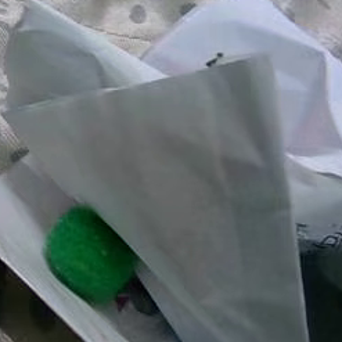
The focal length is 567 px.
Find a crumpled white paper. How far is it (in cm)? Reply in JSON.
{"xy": [205, 189], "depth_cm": 8.1}
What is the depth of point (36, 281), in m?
0.098
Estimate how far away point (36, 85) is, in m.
0.106
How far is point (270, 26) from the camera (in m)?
0.120
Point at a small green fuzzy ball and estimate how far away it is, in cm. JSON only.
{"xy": [89, 251], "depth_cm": 10.0}
